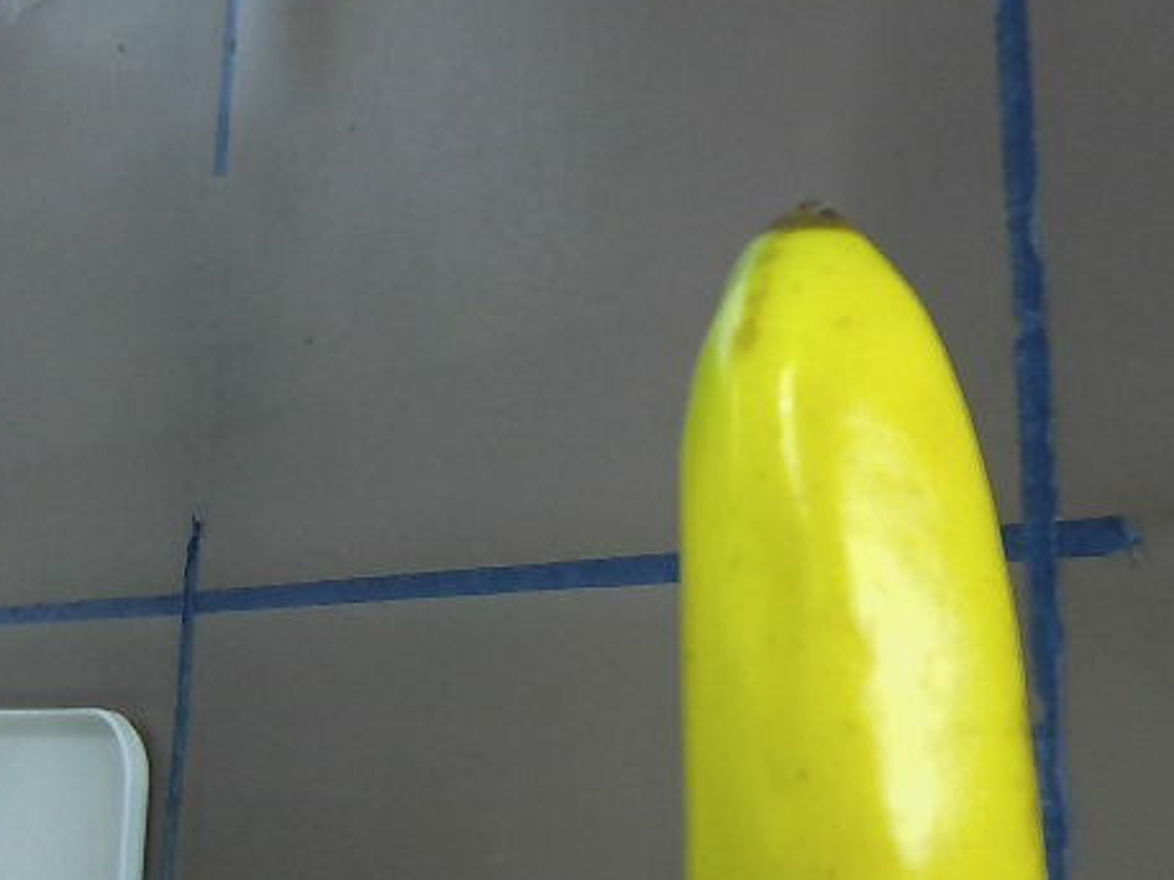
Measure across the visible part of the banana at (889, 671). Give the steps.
Real size: about 3.6 cm
Endpoints: (685, 675), (1020, 669)
Size in pixels = sqrt((1020 - 685)^2 + (675 - 669)^2) = 335 px
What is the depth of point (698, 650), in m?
0.129
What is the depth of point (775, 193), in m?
0.381
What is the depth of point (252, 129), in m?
0.569
